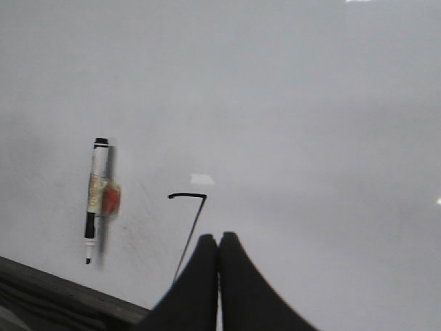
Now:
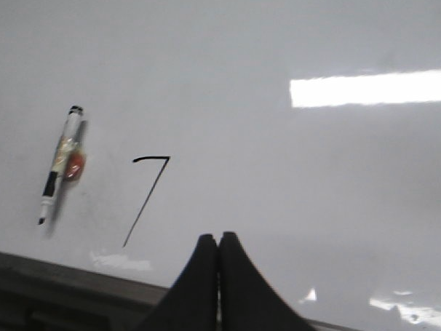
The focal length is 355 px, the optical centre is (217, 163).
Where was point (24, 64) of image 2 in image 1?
[38, 76]
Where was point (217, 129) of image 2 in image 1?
[255, 164]
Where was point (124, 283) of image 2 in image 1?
hidden
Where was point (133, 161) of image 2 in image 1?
[169, 196]
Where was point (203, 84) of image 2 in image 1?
[234, 106]
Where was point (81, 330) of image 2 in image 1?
hidden
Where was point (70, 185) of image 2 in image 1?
[110, 218]
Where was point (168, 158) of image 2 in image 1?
[205, 196]
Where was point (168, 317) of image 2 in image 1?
on the gripper
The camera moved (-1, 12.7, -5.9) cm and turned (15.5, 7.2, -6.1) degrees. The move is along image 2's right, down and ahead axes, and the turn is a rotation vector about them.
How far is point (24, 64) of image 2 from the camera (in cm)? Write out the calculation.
Same point in image 1: (38, 76)
Lens distortion: small
Corrected for the turn = (38, 76) rotated by (-15.5, -7.2, 6.1) degrees = (-8, 150)
Shift in y = 150 - 64 = 86 px
Pixels from centre = 150 - 163 = -13 px
Depth = (focal length * move down - pixels from centre * move ahead) / shift = (355 * 12.7 - (-13) * (-5.9)) / 86 = (4508.5 - 76.7) / 86 = 4431.8 / 86 = 51.5 cm
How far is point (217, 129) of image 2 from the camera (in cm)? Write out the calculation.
Same point in image 1: (255, 164)
Lens distortion: small
Corrected for the turn = (255, 164) rotated by (-15.5, -7.2, 6.1) degrees = (205, 264)
Shift in y = 264 - 129 = 135 px
Pixels from centre = 264 - 163 = 101 px
Depth = (focal length * move down - pixels from centre * move ahead) / shift = (355 * 12.7 - 101 * (-5.9)) / 135 = (4508.5 - (-595.9)) / 135 = 5104.4 / 135 = 37.8 cm
